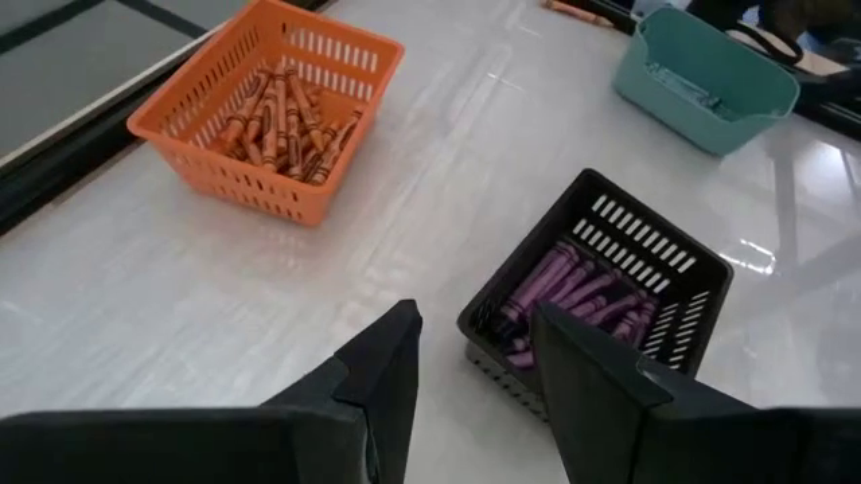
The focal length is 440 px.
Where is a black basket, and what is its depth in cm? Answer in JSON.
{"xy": [614, 227], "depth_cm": 30.6}
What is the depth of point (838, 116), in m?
0.509
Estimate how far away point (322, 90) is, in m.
0.353
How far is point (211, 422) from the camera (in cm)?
3.6
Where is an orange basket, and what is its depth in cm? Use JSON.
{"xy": [345, 59], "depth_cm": 33.3}
